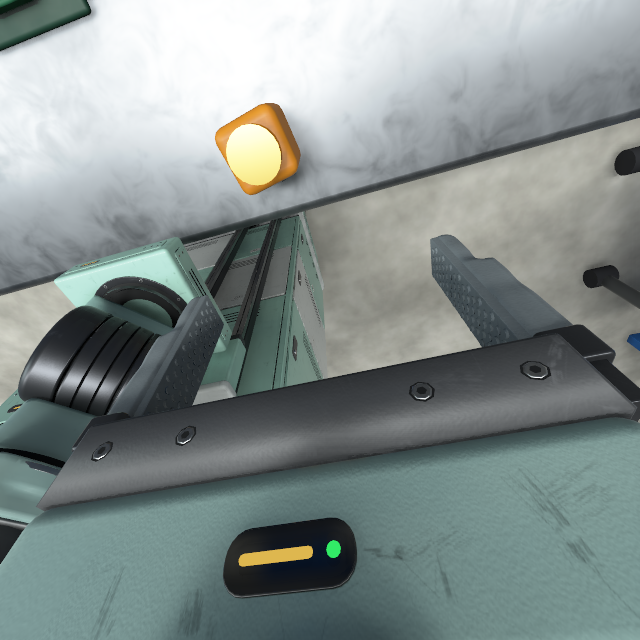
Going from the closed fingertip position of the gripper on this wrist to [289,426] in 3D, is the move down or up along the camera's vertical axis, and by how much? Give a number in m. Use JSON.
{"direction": "down", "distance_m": 0.039}

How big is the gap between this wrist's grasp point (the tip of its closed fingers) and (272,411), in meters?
0.095

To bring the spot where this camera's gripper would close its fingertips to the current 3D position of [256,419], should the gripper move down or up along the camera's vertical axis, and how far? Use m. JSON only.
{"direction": "down", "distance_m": 0.039}

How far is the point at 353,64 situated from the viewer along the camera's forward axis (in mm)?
432

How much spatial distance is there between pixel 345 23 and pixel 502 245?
140.1cm

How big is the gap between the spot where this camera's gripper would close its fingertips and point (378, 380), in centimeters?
9.4

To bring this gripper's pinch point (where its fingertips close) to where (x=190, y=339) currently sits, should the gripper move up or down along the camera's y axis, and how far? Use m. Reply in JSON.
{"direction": "down", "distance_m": 0.026}

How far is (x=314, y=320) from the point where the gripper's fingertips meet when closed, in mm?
804

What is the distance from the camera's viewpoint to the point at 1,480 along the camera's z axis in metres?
0.231

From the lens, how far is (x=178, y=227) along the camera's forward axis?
1.846 feet

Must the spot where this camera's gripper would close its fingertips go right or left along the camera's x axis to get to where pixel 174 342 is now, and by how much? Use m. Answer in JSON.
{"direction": "left", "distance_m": 0.059}

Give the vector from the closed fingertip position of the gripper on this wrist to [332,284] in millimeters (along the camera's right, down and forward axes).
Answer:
(68, -172, 1457)

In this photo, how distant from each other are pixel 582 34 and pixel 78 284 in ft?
2.533

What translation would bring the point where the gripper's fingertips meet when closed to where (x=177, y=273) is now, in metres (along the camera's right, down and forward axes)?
(-0.188, -0.044, 0.248)

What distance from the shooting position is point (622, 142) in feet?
4.091

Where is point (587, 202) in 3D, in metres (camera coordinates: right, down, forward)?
(1.231, -0.541, 1.387)

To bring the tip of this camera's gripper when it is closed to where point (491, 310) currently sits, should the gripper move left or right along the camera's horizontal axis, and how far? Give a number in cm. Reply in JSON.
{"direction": "right", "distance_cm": 5.3}

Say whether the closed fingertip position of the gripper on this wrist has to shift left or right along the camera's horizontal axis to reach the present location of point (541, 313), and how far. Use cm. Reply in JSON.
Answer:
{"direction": "right", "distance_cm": 6.2}

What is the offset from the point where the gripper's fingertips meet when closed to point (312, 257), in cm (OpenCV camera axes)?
(-3.3, -26.1, 119.3)

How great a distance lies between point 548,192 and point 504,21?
48.76 inches
